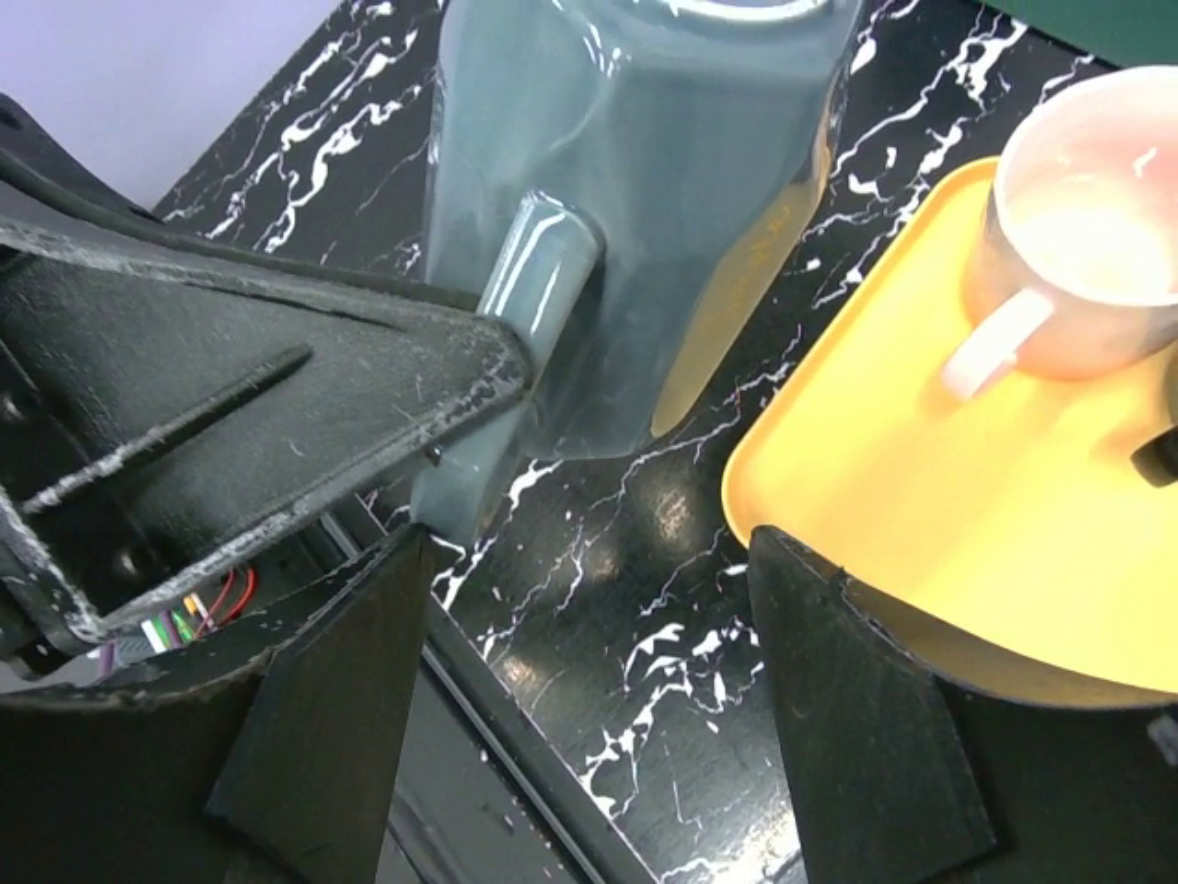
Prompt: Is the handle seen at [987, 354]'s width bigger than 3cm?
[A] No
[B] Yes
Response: [A] No

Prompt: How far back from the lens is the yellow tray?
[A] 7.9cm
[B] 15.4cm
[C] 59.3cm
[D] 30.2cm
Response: [D] 30.2cm

